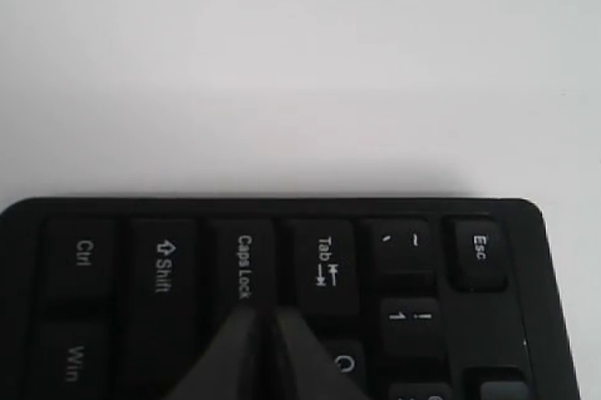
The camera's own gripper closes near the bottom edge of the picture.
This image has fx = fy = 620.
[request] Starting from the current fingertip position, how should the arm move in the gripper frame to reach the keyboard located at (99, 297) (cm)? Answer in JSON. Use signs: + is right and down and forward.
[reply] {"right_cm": -3.6, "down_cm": -0.6, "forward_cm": 2.3}
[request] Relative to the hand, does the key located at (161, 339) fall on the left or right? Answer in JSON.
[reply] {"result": "left"}
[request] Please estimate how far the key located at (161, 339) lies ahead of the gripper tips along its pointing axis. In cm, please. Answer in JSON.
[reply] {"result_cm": 1.7}
